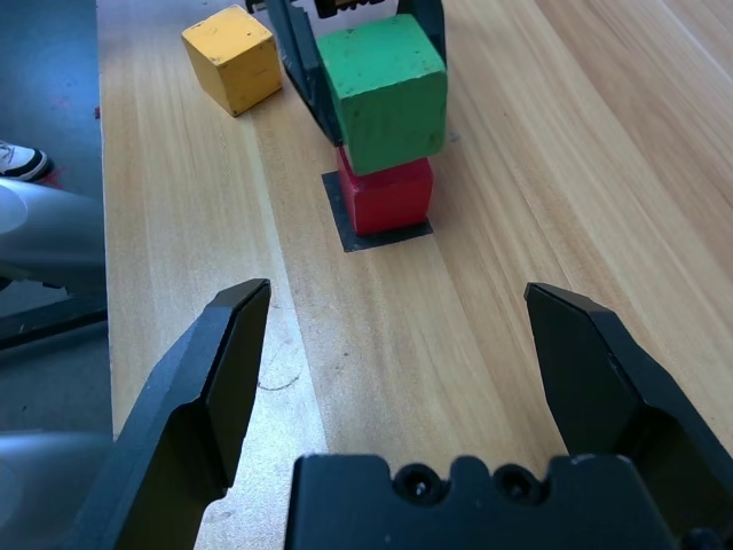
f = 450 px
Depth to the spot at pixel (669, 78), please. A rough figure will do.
It's 29 centimetres away.
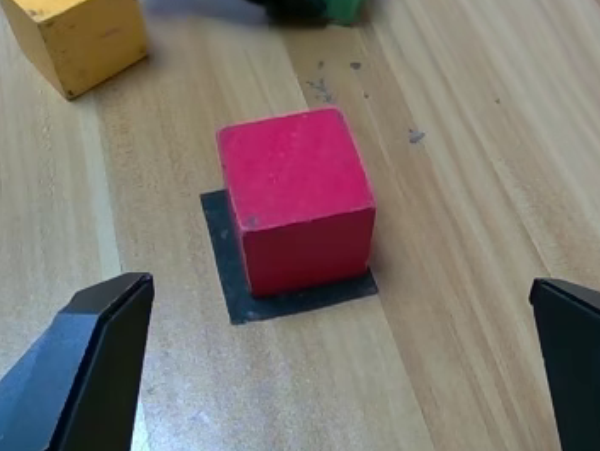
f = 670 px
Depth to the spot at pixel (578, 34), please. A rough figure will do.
It's 29 centimetres away.
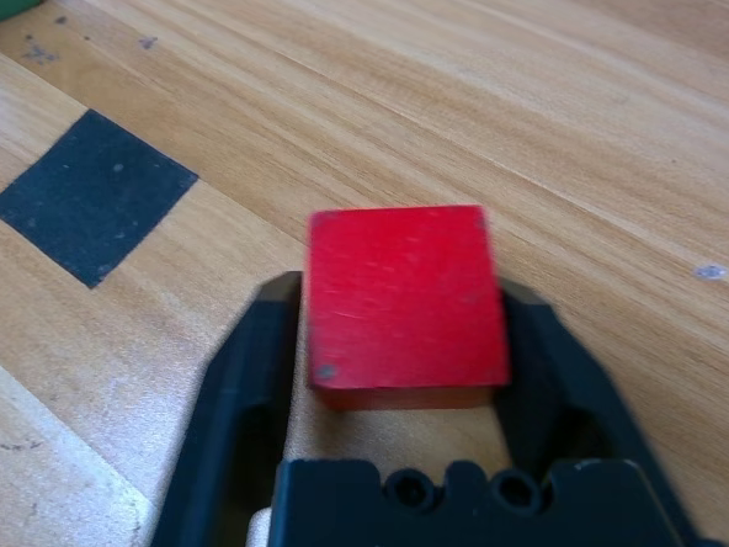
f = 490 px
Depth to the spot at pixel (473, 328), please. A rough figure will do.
It's 10 centimetres away.
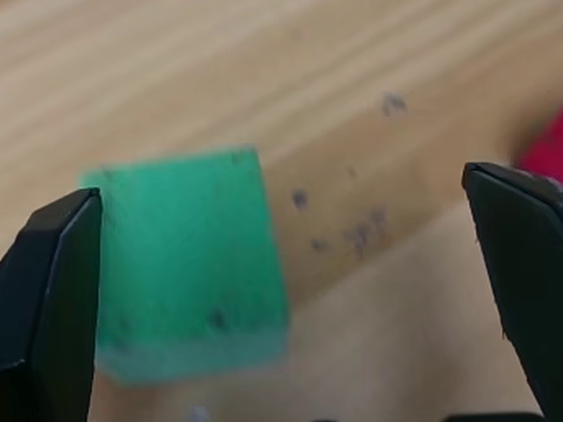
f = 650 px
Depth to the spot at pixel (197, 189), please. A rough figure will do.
It's 14 centimetres away.
